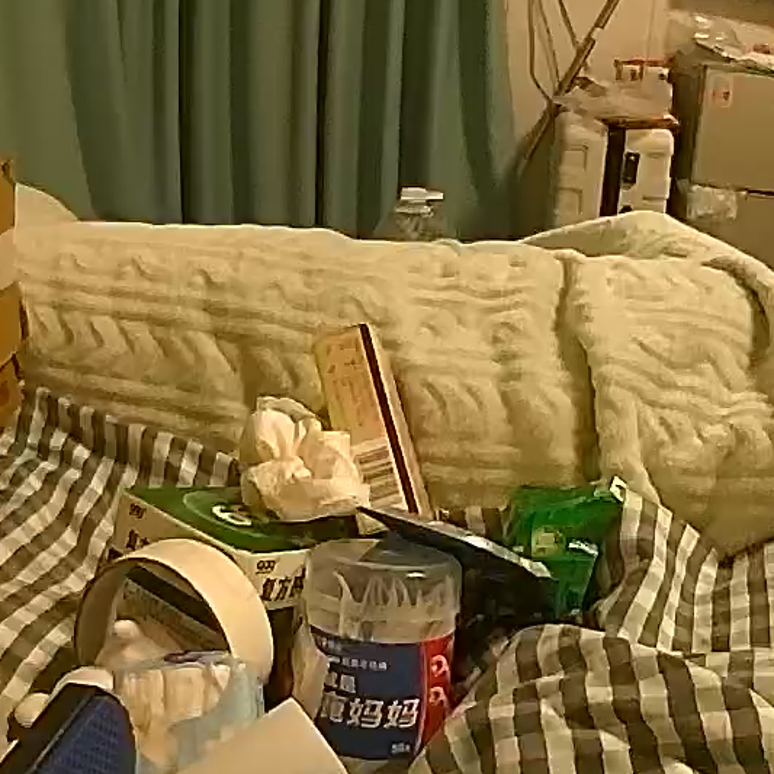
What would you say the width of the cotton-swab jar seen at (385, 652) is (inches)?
2.3
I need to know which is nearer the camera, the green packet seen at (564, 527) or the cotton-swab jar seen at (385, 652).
cotton-swab jar
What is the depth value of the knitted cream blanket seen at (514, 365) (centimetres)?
49.9
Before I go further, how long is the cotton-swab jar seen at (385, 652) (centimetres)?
9.4
